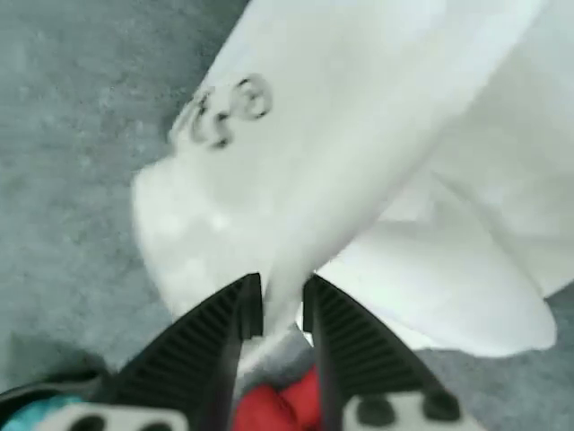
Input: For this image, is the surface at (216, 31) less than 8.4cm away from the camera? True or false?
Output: false
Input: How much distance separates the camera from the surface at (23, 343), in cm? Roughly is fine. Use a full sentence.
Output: The surface at (23, 343) lies at roughly 22cm from the camera.
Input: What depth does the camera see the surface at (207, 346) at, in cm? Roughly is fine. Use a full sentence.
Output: The surface at (207, 346) lies at roughly 10cm from the camera.
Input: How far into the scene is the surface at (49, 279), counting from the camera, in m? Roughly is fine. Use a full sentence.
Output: Seen from the camera, the surface at (49, 279) lies at a depth of 0.20m.
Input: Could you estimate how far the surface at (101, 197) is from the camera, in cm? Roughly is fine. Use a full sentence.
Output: From the viewpoint of this photo, the surface at (101, 197) is 18cm away.
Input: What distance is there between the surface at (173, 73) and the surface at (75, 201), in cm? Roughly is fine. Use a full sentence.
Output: The segment joining the surface at (173, 73) and the surface at (75, 201) has a length of 7cm.
